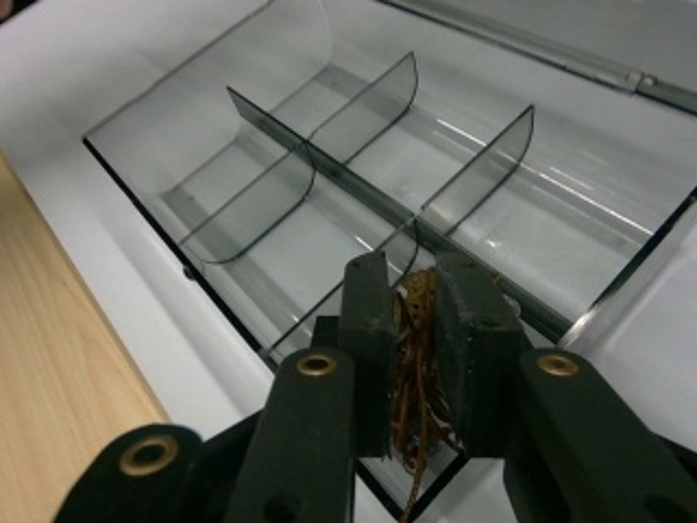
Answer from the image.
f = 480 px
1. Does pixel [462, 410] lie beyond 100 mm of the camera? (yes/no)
No
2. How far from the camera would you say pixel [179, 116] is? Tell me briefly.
Depth: 206 mm.
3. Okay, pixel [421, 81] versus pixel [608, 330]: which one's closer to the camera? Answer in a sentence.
Pixel [608, 330] is closest.
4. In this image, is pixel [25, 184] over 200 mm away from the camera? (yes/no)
Yes
